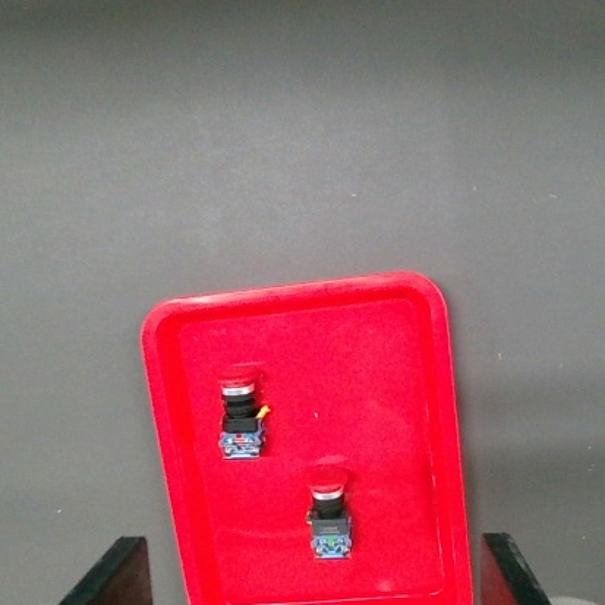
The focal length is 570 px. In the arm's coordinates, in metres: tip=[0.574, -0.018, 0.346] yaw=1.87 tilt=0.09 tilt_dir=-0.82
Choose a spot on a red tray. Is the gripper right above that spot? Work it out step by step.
Red tray: at (350, 355)
Spot straight below the gripper: (375, 376)
Error right in the picture: about -0.021 m
Error up in the picture: about 0.020 m
Picture right, in the arm's axes = (cos(yaw), sin(yaw)) = (cos(1.87), sin(1.87)) = (-0.295, 0.956)
Picture up, in the arm's axes = (-sin(yaw), cos(yaw)) = (-0.956, -0.295)
Move = error right * picture right + error up * picture up = -0.021 * (-0.295, 0.956) + 0.020 * (-0.956, -0.295) = (-0.013, -0.026) m
New position = tip + move = (0.574, -0.018) + (-0.013, -0.026) = (0.561, -0.044) m
Length of the move = sqrt((-0.013)^2 + (-0.026)^2) = 0.029 m
Lined up (within 0.02 m)? 0.029 >= 0.02, so no
